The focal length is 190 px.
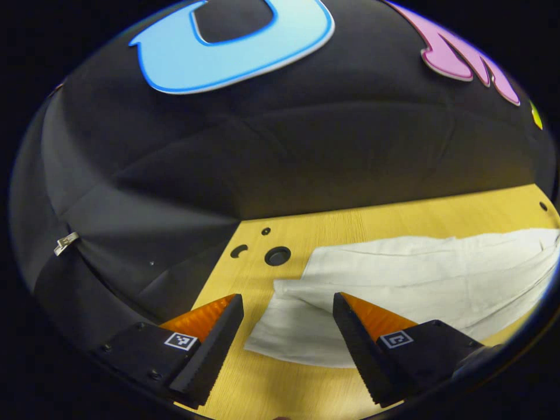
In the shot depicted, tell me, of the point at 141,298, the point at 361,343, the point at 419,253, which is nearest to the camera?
the point at 361,343

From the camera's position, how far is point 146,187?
1.221 ft

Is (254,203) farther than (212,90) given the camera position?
Yes

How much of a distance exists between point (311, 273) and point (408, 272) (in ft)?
0.531

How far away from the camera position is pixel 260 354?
0.186 m

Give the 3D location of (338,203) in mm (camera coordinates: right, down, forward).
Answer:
(126, -17, 392)

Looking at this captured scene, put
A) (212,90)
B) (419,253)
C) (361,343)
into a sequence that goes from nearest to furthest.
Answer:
(361,343) < (212,90) < (419,253)

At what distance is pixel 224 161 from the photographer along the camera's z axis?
0.317 m

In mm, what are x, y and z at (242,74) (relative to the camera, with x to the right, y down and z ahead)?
(-50, -201, 179)

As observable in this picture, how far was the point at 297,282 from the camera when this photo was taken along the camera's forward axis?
0.270 m

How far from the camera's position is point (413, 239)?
271 mm

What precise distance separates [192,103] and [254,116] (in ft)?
0.342

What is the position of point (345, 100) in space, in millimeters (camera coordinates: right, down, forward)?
(87, -170, 202)

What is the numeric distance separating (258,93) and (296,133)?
9.0 centimetres

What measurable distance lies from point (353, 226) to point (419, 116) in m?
0.275

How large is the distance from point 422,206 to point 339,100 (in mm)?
329

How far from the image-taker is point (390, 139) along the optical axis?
0.780 ft

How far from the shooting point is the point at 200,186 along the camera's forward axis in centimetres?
37.7

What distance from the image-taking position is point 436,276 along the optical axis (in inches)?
7.67

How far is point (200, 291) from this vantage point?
32.5cm

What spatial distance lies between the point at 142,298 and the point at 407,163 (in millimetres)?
801

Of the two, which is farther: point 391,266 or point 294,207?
point 294,207

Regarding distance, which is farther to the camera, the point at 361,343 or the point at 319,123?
the point at 319,123
